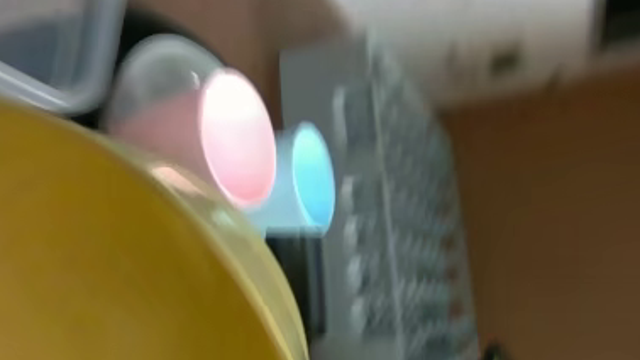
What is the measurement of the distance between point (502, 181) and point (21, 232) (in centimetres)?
106.0

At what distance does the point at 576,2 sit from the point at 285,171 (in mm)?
719

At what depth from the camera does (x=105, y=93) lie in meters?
0.325

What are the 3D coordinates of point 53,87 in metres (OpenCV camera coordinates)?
(-0.094, -0.033, 0.193)

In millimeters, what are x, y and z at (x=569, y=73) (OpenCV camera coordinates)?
(497, -212, 1105)

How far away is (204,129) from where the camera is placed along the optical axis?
286mm

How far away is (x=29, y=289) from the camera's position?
125 millimetres

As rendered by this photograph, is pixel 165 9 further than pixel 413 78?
No

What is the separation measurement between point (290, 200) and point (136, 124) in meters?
0.114

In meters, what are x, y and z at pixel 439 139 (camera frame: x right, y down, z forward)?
(0.202, -0.068, 0.939)

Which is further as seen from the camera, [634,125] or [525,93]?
[525,93]

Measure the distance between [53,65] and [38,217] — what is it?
104 millimetres

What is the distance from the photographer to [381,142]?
1.824 feet

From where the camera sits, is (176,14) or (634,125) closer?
(176,14)

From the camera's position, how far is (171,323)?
0.408 ft

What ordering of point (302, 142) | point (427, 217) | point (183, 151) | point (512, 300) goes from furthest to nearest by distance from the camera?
point (512, 300) → point (427, 217) → point (302, 142) → point (183, 151)

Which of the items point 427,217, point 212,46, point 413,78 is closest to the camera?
point 212,46

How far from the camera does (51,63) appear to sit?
0.674ft

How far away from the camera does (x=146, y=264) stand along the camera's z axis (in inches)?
4.84

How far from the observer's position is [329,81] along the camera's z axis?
592 mm

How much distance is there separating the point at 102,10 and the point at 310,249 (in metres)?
0.387

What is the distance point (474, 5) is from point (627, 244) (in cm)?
50.8

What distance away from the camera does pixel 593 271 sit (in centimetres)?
98.6
